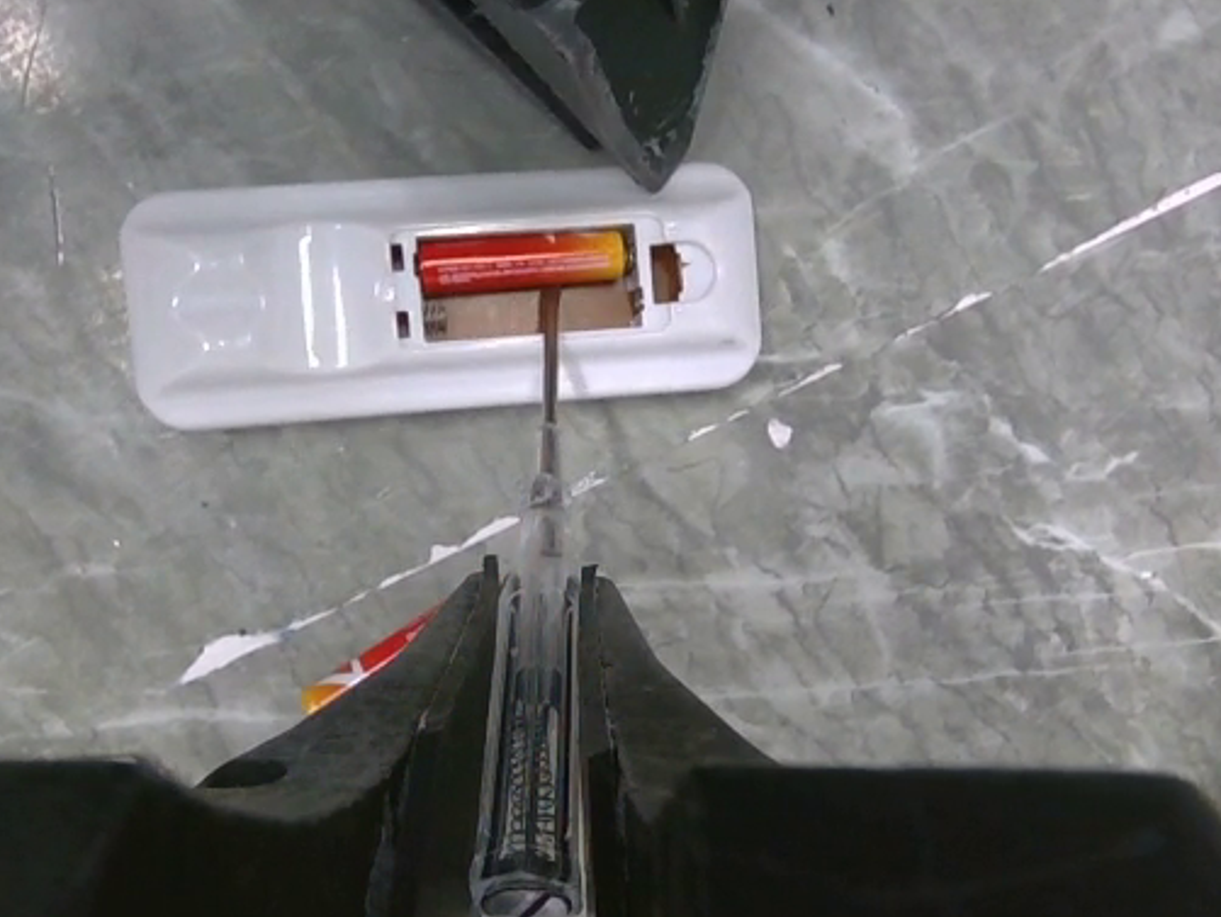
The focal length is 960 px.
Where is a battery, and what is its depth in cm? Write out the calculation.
Pixel: (460, 266)
Endpoints: (416, 267), (630, 258)
Size in the image = √((630 - 416)² + (267 - 258)²) = 214 px
True size ≈ 4.4 cm
Depth = focal length × true size / size in the image = 960 × 4.4 / 214 = 19.7 cm
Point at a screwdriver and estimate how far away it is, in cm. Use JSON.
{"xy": [524, 881], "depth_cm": 10.0}
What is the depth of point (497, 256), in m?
0.196
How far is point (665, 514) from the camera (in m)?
0.228
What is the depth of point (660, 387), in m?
0.208
